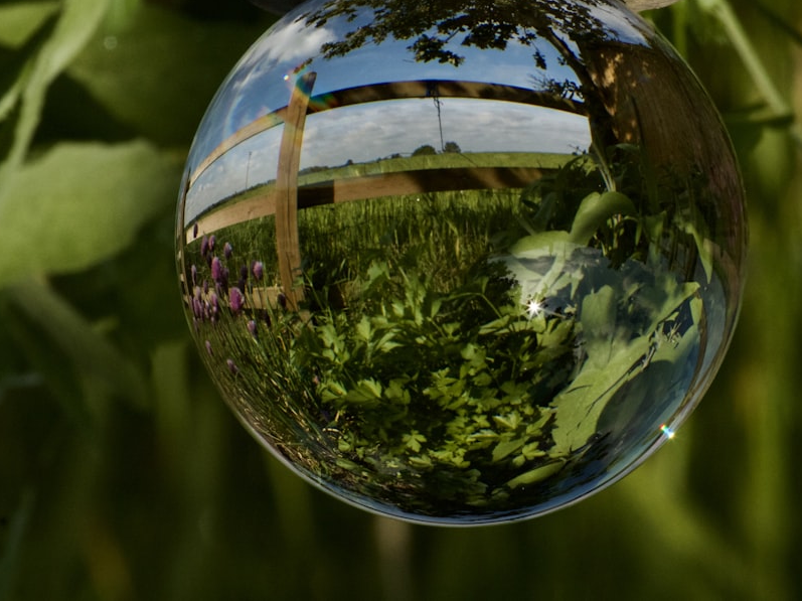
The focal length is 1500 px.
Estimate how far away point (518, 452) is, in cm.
22.1
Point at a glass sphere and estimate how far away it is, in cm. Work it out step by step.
Position in the image: (462, 243)
Edges: (180, 251), (744, 235)
Span in the image = √((744 - 180)² + (251 - 235)²) = 564 px
True span ≈ 8.0 cm
Distance from the camera = focal length × true span / span in the image = 1500 × 8.0 / 564 = 21.3 cm
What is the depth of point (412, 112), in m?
0.203
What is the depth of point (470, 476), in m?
0.223
